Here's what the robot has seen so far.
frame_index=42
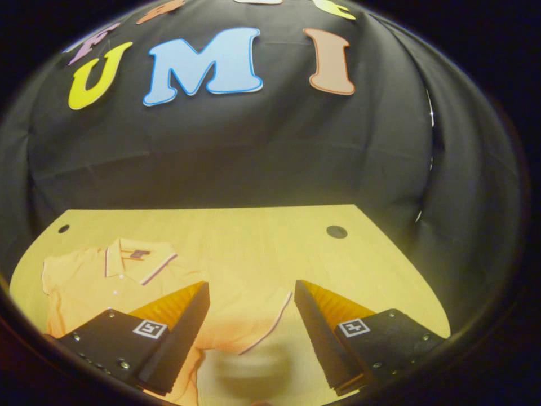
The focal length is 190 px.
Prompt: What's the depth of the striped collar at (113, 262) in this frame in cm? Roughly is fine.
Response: 24

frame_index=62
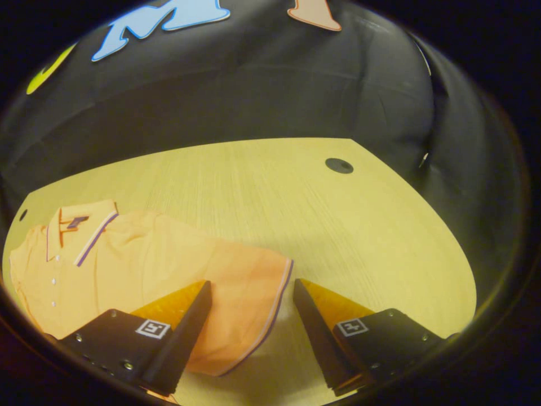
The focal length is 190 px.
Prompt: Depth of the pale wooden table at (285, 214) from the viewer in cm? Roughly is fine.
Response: 20

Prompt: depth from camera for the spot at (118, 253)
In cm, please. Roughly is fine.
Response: 14

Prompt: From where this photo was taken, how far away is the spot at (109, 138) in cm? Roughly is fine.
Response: 27

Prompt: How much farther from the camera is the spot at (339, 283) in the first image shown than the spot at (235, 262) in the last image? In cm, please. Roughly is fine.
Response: 12

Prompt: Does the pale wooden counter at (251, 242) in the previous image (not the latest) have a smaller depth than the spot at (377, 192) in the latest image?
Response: Nope

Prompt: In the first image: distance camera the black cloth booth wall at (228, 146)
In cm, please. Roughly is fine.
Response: 45

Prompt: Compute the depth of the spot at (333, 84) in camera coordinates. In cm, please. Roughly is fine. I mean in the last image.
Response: 33

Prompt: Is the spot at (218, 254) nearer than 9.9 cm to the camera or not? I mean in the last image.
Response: Nope

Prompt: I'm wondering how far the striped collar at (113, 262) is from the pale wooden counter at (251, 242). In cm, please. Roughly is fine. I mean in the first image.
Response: 31

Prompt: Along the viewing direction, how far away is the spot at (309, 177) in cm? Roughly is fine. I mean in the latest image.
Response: 26

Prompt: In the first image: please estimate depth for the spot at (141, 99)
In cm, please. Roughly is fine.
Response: 34

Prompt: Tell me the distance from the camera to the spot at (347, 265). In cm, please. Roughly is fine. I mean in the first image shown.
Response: 32

